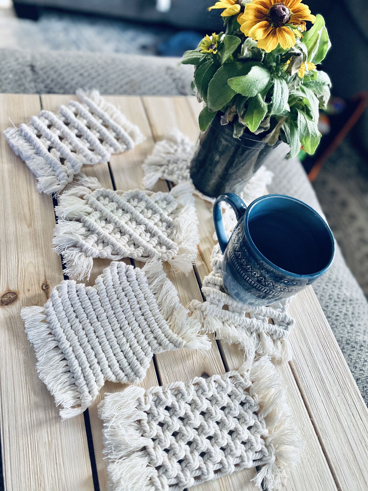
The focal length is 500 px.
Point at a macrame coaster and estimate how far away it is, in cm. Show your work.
Location: (106, 331)
Edges: (37, 365), (177, 297)
Apparent size = √((177 - 37)² + (365 - 297)²) = 156 px
Physical size ≈ 13.2 cm
Depth = focal length · physical size / apparent size = 500 · 13.2 / 156 = 42.3 cm
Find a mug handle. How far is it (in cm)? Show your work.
Location: (218, 215)
Edges: (222, 253), (233, 193)
Apparent size = √((233 - 222)² + (253 - 193)²) = 61 px
Physical size ≈ 5.5 cm
Depth = focal length · physical size / apparent size = 500 · 5.5 / 61 = 45.1 cm
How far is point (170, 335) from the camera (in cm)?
43.2
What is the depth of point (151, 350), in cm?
42.6
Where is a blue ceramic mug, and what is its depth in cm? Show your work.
Location: (272, 248)
Edges: (224, 257), (332, 235)
Apparent size = √((332 - 224)² + (257 - 235)²) = 110 px
Physical size ≈ 9.7 cm
Depth = focal length · physical size / apparent size = 500 · 9.7 / 110 = 44.1 cm
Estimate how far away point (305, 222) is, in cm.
44.7
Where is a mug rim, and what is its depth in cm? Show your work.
Location: (272, 264)
Edges: (249, 204), (328, 267)
Apparent size = √((328 - 249)² + (267 - 204)²) = 101 px
Physical size ≈ 8.2 cm
Depth = focal length · physical size / apparent size = 500 · 8.2 / 101 = 40.6 cm
